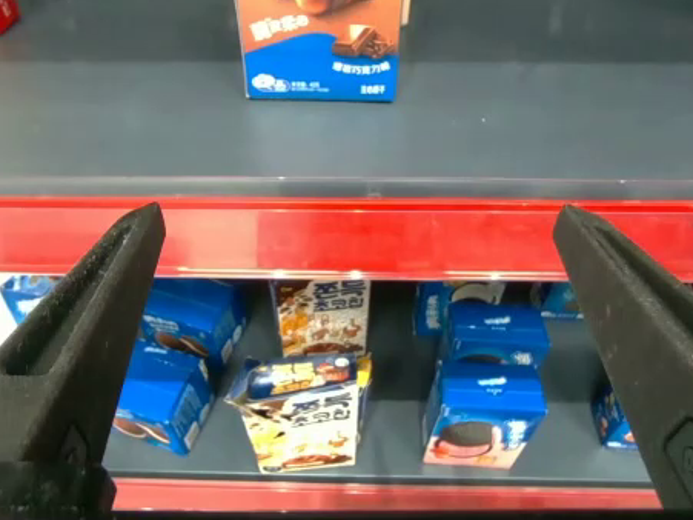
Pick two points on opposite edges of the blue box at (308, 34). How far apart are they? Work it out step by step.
Actual size ≈ 8.1 cm
Edge pixels: (240, 34), (400, 34)
Size in pixels = 400 - 240 = 160 px
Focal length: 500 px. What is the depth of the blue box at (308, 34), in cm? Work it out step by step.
Depth = focal length * actual size / size in pixels = 500 * 8.1 / 160 = 25.3 cm
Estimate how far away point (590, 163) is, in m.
0.24
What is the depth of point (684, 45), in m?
0.33
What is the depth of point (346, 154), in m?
0.25
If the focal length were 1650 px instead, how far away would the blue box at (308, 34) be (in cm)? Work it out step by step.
Depth = focal length * actual size / size in pixels = 1650 * 8.1 / 160 = 83.5 cm
